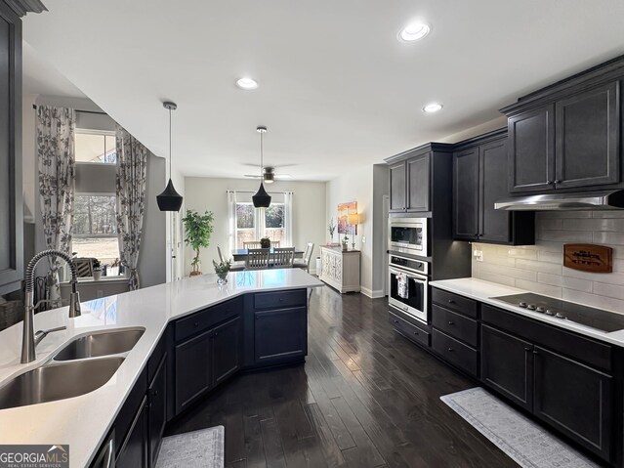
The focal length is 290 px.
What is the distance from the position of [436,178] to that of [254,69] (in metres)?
2.27

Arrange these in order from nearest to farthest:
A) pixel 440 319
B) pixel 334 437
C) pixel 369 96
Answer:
pixel 334 437, pixel 369 96, pixel 440 319

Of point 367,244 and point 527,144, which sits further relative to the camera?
point 367,244

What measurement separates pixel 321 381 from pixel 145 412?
1.68 meters

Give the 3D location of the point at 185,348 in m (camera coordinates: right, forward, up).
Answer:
(-0.97, 2.19, -0.88)

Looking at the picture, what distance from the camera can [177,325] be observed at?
6.96ft

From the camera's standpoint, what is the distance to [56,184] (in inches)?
163

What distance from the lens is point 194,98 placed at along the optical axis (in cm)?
263

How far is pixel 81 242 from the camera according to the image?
4456 mm

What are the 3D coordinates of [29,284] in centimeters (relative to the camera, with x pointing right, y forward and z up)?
(-135, 137, -24)

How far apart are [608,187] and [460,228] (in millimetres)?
1394

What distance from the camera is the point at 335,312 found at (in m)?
4.92

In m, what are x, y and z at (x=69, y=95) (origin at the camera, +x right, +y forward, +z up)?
(-3.55, 4.17, 2.03)

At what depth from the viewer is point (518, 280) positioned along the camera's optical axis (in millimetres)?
2935

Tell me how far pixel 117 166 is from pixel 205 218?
238cm

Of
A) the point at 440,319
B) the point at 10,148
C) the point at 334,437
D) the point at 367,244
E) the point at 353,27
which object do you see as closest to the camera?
the point at 10,148

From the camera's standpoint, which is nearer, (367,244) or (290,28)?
(290,28)

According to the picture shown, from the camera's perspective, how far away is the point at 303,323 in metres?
3.10

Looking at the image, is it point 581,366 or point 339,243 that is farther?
point 339,243

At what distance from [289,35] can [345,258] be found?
4.76 meters

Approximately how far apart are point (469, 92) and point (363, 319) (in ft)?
11.1

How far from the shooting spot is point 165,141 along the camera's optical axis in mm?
3993

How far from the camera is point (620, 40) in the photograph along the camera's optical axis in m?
1.78
